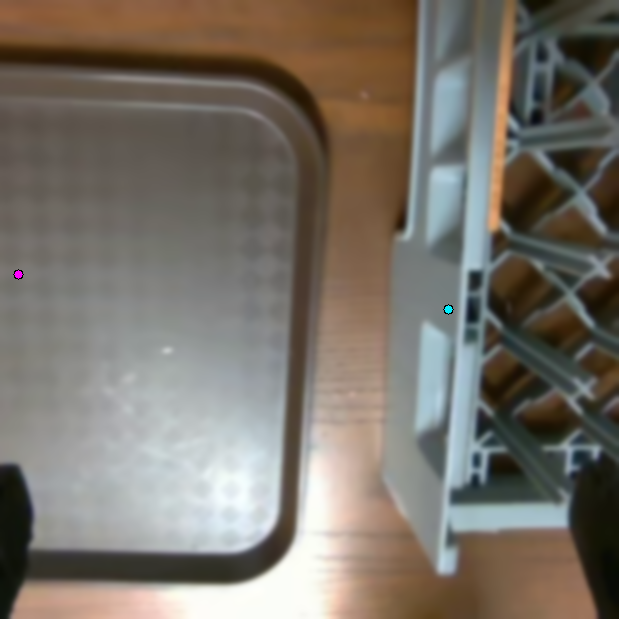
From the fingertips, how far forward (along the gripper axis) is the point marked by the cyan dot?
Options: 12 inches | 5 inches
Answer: 5 inches
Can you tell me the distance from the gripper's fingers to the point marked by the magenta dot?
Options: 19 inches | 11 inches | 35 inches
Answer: 11 inches
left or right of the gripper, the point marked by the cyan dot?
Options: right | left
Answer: right
